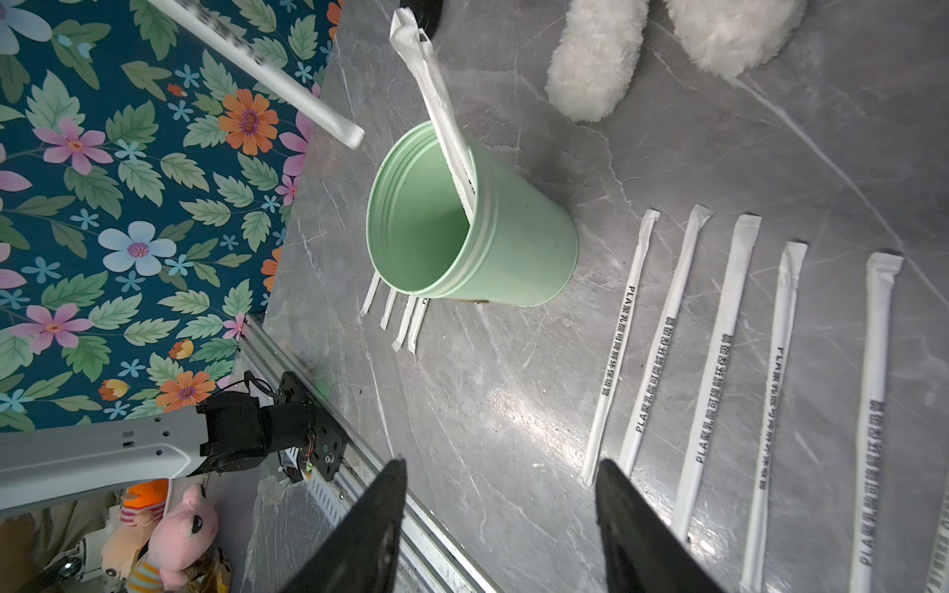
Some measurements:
Prompt: What depth would a depth sensor at the camera report for the mint-green cup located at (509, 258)?
Response: roughly 22.6 cm

Prompt: For alignment with the mint-green cup, what lateral step should the arm take?
Response: 1.2 cm right

